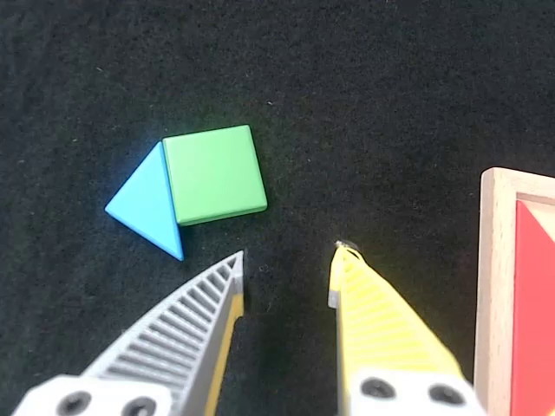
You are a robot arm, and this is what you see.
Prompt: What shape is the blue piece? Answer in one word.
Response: Triangle

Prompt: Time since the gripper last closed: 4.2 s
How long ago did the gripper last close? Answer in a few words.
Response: 4.2 seconds ago

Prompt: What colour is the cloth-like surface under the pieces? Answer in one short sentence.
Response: The surface is black.

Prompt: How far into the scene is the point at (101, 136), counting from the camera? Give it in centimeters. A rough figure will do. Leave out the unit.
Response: 16

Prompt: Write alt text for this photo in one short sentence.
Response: A robot gripper reaches towards two colourful puzzle pieces beside a wooden tray.

